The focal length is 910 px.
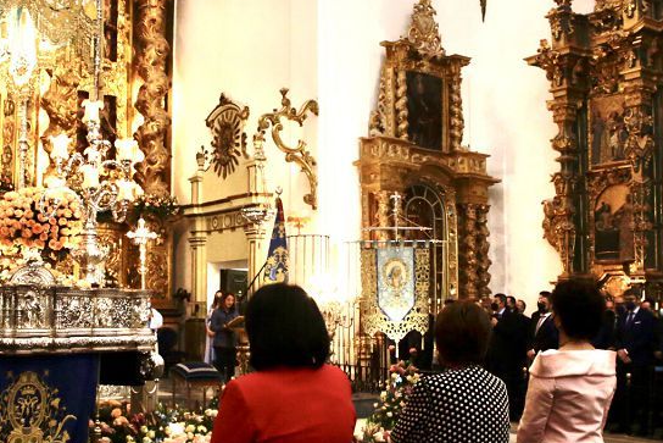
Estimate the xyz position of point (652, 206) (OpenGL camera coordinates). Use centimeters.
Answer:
(519, 23, -1501)

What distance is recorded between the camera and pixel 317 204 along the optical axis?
15.1m

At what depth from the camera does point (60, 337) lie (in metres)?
6.23

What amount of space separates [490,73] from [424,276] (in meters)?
5.51

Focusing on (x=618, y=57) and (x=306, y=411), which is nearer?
(x=306, y=411)

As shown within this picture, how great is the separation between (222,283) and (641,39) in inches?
335

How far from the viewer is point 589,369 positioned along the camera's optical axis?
11.6ft

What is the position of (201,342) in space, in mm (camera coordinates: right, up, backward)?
(-2458, -2284, -16949)

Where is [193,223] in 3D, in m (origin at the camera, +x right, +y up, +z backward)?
(-2.69, -0.05, -17.46)

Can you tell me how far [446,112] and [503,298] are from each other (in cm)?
450

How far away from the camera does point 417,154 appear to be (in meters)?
16.2

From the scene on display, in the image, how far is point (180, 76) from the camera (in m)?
18.6

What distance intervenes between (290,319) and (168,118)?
15.9 meters

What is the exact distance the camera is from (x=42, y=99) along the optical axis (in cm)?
1618

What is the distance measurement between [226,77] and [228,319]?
17.3 ft

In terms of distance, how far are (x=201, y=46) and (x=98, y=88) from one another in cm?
1059

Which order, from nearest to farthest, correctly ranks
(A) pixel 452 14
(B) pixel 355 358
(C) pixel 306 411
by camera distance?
(C) pixel 306 411, (B) pixel 355 358, (A) pixel 452 14

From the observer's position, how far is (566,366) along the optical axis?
3557 millimetres

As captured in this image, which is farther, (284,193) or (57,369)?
(284,193)

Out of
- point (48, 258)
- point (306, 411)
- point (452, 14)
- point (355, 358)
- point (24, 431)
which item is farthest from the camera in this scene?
point (452, 14)

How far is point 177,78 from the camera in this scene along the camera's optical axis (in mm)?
18656

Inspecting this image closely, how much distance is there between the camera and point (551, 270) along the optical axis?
16.5m

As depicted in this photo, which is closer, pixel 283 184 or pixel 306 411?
pixel 306 411
